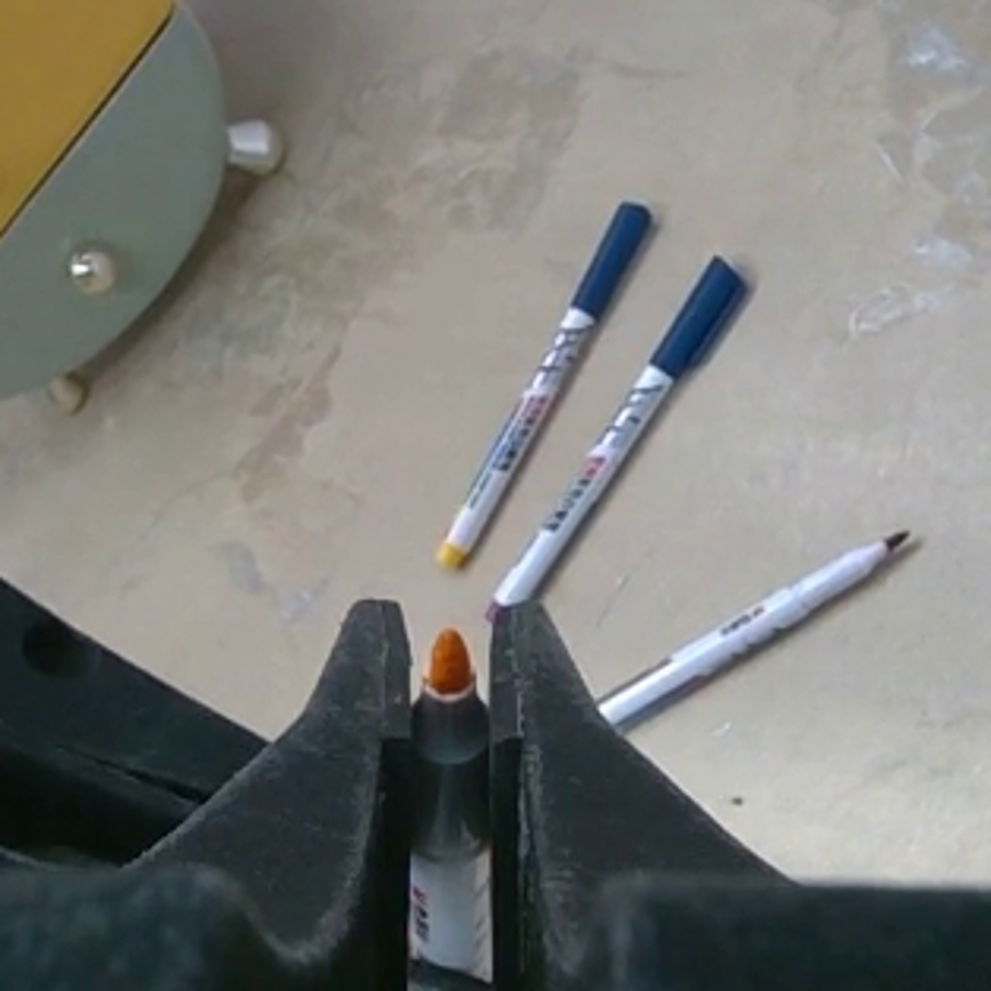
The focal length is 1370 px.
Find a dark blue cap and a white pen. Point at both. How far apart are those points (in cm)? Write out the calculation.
Dark blue cap: at (718, 291), depth ≈ 43.9 cm
White pen: at (755, 626), depth ≈ 39.8 cm
Gap in the image plane ≈ 10.3 cm
Depth gap = 43.9 - 39.8 = 4.1 cm
Total distance = sqrt(gap in the image plane^2 + depth gap^2) = sqrt(10.3^2 + 4.1^2) = 11.1 cm
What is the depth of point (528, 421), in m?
0.476
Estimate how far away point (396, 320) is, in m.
0.543
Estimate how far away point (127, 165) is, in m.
0.571
